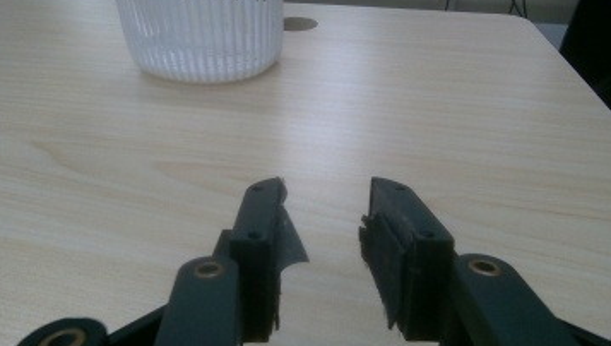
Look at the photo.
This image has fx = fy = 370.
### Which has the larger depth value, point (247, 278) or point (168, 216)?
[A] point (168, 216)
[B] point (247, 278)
[A]

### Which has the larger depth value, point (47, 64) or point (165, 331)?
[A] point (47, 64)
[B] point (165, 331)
[A]

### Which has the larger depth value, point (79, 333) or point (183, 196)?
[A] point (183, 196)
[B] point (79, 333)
[A]

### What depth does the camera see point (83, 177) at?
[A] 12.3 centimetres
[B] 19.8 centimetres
[B]

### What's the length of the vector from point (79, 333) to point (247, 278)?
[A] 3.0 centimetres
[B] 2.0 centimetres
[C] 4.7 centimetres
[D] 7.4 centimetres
[A]

